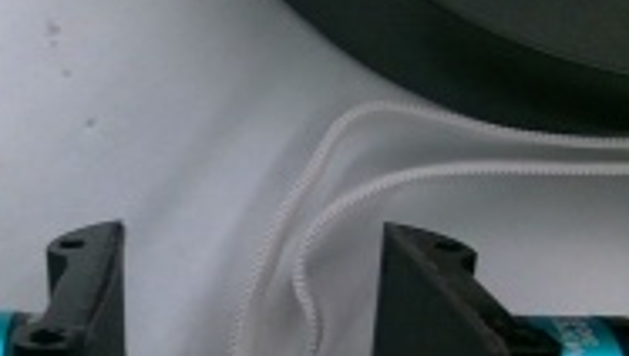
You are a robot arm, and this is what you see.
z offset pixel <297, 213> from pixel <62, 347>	5.4 cm
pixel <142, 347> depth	11.3 cm
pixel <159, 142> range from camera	12.0 cm
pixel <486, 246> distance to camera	12.1 cm
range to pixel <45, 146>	11.8 cm
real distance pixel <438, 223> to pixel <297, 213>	2.2 cm
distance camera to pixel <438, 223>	12.1 cm
